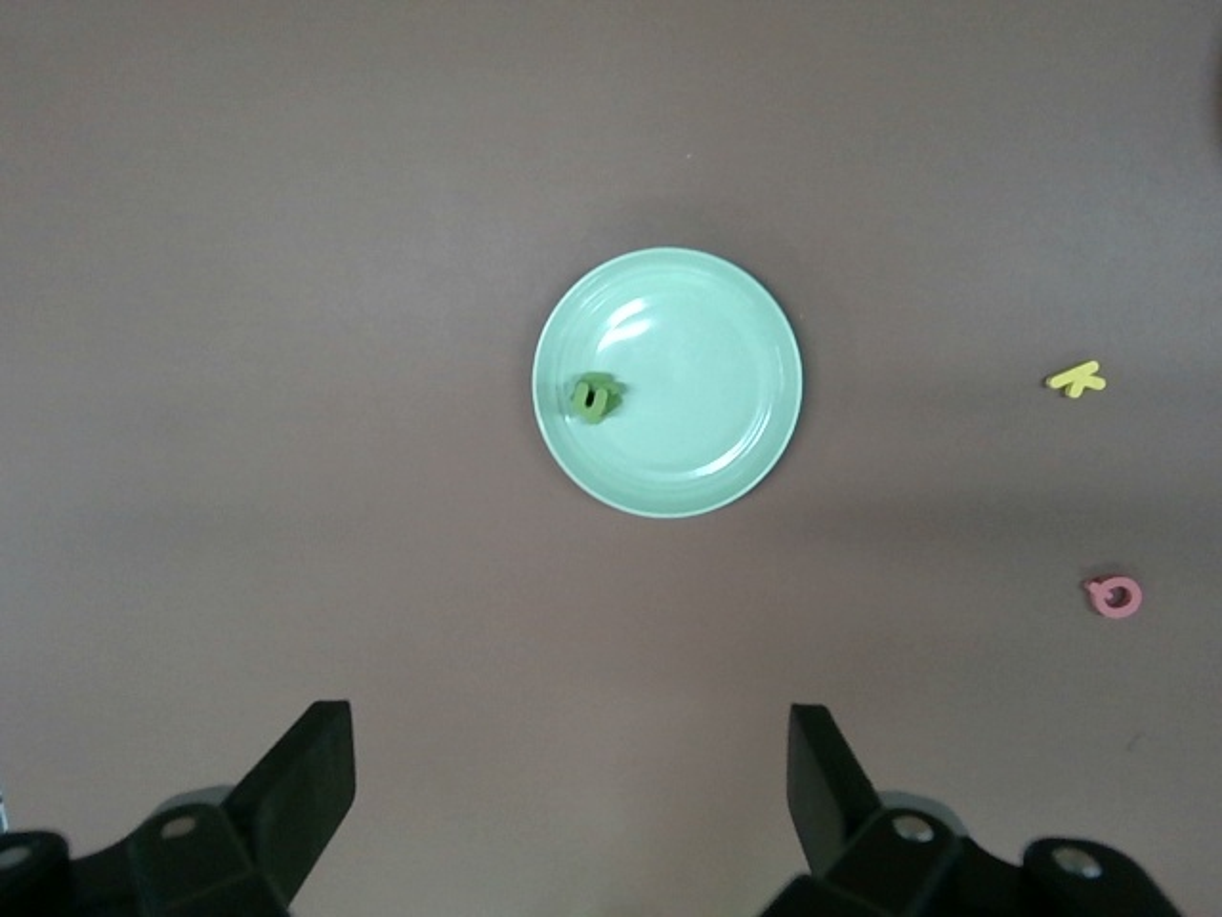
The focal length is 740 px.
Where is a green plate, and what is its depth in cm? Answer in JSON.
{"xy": [718, 342], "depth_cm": 55.8}
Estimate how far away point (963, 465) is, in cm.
55.5
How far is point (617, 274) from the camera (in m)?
0.548
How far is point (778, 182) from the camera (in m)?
0.535
